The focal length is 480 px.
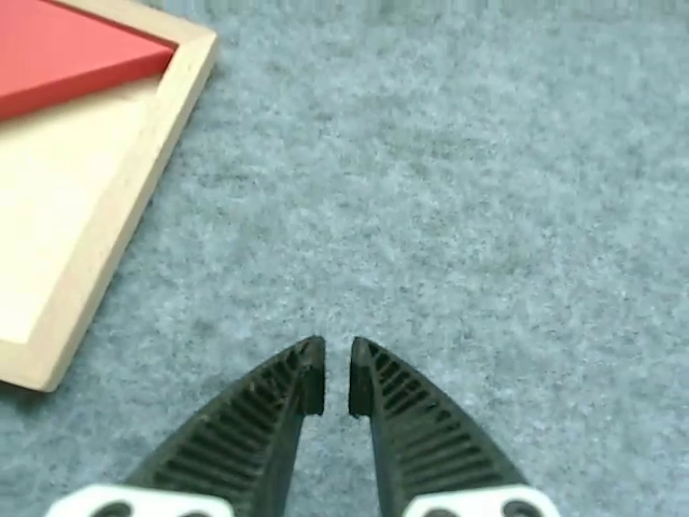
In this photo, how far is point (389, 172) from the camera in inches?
6.56

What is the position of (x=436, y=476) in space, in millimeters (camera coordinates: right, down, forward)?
(14, 36, 81)

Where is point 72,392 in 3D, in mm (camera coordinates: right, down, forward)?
(-75, 36, 130)

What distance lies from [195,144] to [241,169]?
0.055ft

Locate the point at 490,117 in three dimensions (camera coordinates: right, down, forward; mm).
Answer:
(51, -53, 181)

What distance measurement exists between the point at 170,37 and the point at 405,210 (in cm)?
9.5

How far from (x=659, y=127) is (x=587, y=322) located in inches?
3.52

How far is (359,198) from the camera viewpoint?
0.529 feet

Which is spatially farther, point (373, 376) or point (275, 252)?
point (275, 252)

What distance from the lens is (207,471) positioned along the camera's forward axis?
0.08 metres

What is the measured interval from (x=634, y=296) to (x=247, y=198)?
13.6cm

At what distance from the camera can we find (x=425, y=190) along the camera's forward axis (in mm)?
167

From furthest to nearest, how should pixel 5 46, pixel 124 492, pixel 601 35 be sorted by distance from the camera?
pixel 601 35
pixel 5 46
pixel 124 492

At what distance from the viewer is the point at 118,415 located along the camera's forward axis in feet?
0.43

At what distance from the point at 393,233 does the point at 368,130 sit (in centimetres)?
3.9

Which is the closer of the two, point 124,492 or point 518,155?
point 124,492

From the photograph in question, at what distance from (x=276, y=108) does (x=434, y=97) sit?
58 mm

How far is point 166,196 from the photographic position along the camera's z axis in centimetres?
15.0

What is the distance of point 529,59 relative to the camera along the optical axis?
19.2 centimetres

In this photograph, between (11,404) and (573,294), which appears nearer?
(11,404)

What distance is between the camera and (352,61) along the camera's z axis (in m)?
0.18

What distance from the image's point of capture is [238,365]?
0.458 ft

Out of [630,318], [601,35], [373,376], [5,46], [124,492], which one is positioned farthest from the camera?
[601,35]
